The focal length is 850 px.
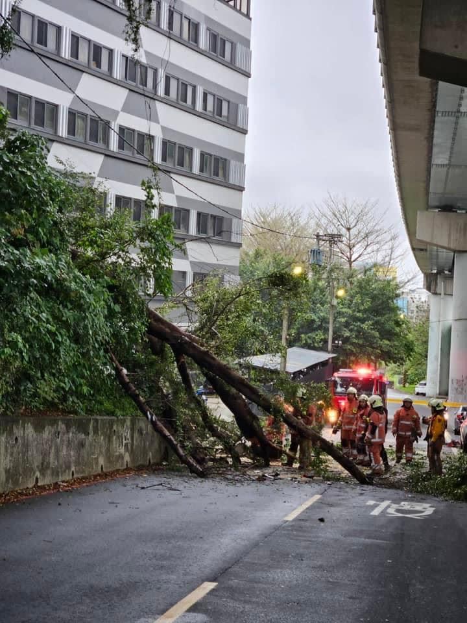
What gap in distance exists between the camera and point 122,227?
17.0 m

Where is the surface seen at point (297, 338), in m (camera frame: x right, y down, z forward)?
(4.04, 1.70, 53.72)

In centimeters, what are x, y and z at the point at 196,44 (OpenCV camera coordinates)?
(-199, -1449, 4606)

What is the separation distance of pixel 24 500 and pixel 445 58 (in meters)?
8.38

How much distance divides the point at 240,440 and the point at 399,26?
29.2 ft

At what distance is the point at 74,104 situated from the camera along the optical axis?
38.9 m

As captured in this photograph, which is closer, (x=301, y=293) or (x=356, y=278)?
(x=301, y=293)

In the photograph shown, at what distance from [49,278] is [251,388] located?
5.82m

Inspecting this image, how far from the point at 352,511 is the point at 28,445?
16.7 feet

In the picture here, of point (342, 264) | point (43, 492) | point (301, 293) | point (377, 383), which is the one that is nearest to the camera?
point (43, 492)

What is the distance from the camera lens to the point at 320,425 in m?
18.2

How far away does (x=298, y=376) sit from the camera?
35.5 meters

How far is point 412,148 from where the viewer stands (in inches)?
893

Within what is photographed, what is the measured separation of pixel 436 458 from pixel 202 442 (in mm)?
5397

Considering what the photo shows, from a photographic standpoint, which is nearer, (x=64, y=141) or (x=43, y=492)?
(x=43, y=492)

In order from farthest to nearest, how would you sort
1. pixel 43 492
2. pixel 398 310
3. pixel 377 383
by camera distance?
pixel 398 310
pixel 377 383
pixel 43 492

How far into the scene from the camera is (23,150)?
42.7 ft

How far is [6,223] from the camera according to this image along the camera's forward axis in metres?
12.6

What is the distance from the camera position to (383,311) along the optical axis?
53.6 meters

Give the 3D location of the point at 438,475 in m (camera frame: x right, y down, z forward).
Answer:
(4.38, 3.50, 18.12)

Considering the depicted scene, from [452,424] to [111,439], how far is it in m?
27.0

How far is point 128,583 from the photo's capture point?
7312 mm

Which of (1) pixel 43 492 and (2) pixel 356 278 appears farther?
(2) pixel 356 278
